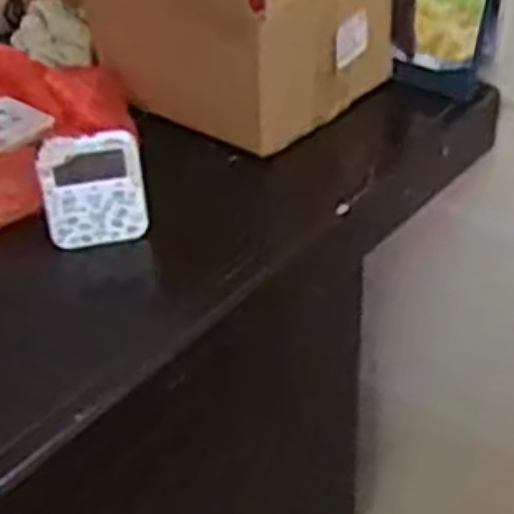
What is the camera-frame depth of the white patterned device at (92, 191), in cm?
72.6
